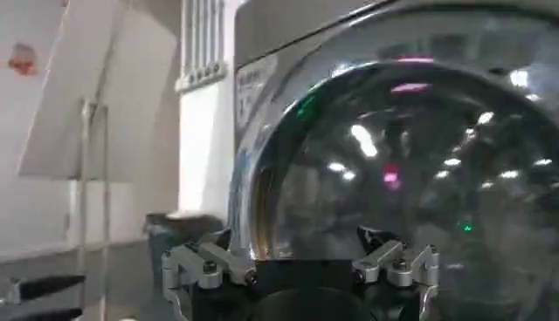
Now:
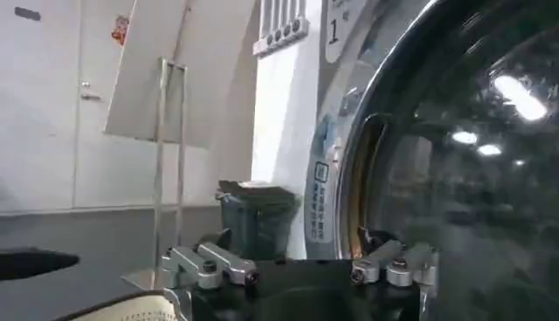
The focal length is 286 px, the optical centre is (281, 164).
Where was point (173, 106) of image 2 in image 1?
[96, 145]
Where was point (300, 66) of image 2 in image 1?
[222, 103]
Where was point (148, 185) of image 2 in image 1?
[59, 226]
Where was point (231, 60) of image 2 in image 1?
[154, 99]
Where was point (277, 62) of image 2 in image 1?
[199, 99]
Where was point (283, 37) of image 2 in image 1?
[204, 77]
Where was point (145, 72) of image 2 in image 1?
[66, 113]
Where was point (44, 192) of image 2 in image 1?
out of view
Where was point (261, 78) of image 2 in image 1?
[185, 112]
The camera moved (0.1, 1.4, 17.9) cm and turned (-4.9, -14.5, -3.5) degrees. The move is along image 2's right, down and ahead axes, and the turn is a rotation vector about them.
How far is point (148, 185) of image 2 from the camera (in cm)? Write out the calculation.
In image 1: (59, 226)
Lens distortion: small
Corrected for the turn = (59, 226) rotated by (4.9, 14.5, 3.5) degrees = (157, 184)
Parallax in x = 157 - 148 = 9 px, too small to triangulate
Depth by eye ≈ 294.8 cm
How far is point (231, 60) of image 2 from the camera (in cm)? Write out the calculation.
In image 1: (154, 99)
Lens distortion: small
Corrected for the turn = (154, 99) rotated by (4.9, 14.5, 3.5) degrees = (236, 73)
Parallax in y = 73 - 60 = 13 px
Pixels from centre = 73 - 164 = -91 px
Depth = (focal length * move down - pixels from centre * move ahead) / parallax = (286 * 1.4 - (-91) * 17.9) / 13 = (400.4 - (-1628.9)) / 13 = 2029.3 / 13 = 156.1 cm
